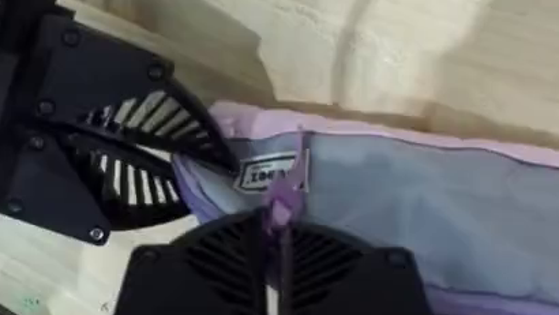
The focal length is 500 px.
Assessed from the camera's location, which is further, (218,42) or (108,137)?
(218,42)

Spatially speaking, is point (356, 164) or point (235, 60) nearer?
point (356, 164)

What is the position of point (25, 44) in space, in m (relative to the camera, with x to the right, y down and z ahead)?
(-0.095, -0.042, 0.187)

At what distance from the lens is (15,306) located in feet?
1.404

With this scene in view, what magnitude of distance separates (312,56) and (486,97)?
0.089m

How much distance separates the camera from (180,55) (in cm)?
29.5

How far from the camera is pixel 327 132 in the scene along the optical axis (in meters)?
0.240

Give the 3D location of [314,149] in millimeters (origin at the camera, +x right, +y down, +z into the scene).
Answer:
(16, -4, 236)

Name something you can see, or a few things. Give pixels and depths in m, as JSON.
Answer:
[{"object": "little label tag", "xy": [273, 175], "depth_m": 0.235}]

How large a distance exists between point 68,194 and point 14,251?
0.247m

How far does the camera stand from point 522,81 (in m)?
0.238

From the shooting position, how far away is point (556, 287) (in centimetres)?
18.7

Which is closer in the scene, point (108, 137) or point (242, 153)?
point (108, 137)

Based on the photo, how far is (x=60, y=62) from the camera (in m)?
0.193

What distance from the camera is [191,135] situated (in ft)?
0.746

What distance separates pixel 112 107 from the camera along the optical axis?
0.663 ft

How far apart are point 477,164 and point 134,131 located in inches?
5.86

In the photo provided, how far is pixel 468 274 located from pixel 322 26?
0.141 metres
